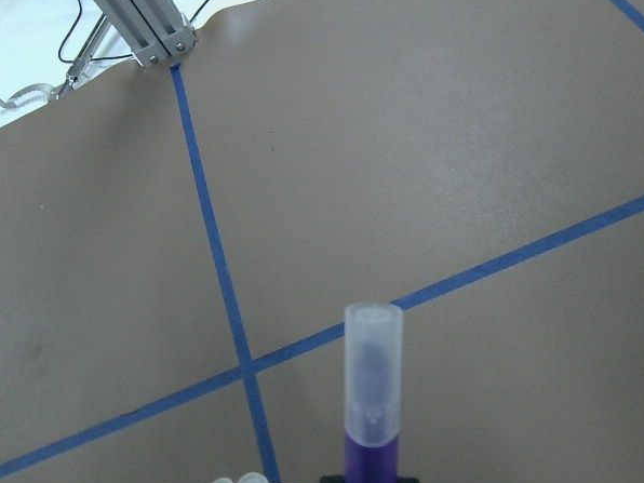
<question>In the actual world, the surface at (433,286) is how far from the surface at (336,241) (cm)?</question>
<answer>Roughly 8.5 centimeters.</answer>
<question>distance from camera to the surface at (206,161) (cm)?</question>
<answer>Roughly 47.5 centimeters.</answer>
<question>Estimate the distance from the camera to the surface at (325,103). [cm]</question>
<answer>Roughly 46.5 centimeters.</answer>
